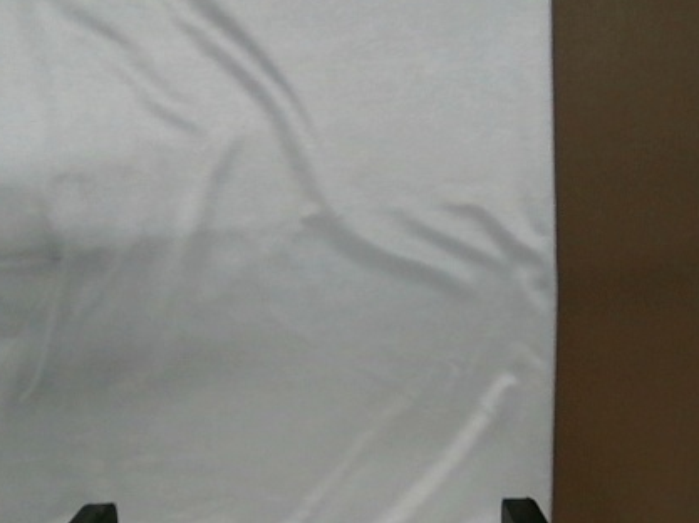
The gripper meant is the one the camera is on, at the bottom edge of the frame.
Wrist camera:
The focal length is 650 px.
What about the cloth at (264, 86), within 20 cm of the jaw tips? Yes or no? no
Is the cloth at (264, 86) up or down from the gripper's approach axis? up
